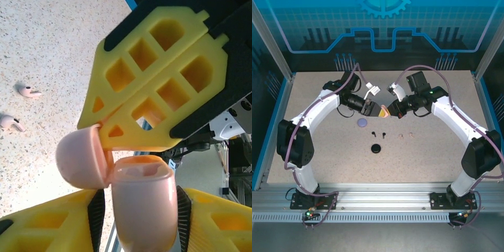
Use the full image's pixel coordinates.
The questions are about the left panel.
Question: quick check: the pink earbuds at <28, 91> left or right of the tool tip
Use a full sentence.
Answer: To reach the pink earbuds at <28, 91>, the hand has to go left.

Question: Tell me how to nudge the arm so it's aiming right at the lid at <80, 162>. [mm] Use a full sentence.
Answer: The in-plane displacement between the gripper axis and the lid at <80, 162> amounts to 19 millimetres to the left and 30 millimetres up.

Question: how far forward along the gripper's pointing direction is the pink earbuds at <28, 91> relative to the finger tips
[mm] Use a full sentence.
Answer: Only counting the approach direction, the pink earbuds at <28, 91> are forward of the fingertip plane by 204 millimetres.

